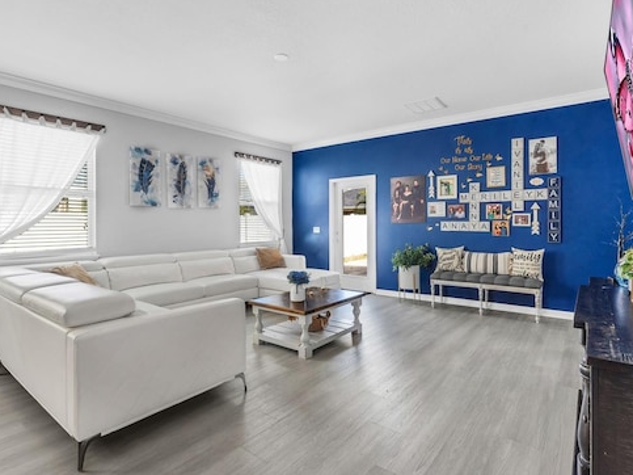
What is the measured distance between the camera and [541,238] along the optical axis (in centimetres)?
440

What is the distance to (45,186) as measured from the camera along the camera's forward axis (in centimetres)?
428

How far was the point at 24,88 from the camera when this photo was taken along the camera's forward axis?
4109 millimetres

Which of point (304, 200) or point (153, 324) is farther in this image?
point (304, 200)

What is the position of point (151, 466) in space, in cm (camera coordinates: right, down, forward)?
(-82, 115, 198)

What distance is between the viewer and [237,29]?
112 inches

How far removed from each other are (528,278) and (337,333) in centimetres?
251

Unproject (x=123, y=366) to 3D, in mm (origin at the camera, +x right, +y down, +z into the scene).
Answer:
(-1026, 691, 2102)

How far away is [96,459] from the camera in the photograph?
6.78 feet

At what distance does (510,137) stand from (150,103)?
4.72m

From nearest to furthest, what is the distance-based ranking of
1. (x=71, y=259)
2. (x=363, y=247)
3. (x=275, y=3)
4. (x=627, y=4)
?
(x=627, y=4) < (x=275, y=3) < (x=71, y=259) < (x=363, y=247)

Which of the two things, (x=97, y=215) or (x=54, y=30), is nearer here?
(x=54, y=30)

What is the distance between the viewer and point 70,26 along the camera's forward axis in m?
2.93

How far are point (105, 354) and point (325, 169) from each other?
522 centimetres

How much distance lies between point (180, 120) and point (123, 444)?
4371 mm

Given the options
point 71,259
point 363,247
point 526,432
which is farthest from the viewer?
point 363,247

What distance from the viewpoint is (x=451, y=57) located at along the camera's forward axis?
3.18 meters

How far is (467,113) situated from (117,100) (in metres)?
4.61

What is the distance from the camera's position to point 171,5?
102 inches

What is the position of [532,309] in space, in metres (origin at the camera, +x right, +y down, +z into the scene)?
(2.82, 0.92, 4.50)

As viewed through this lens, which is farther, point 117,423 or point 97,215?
point 97,215

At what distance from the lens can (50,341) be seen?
7.06 feet

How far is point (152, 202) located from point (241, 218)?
5.18ft
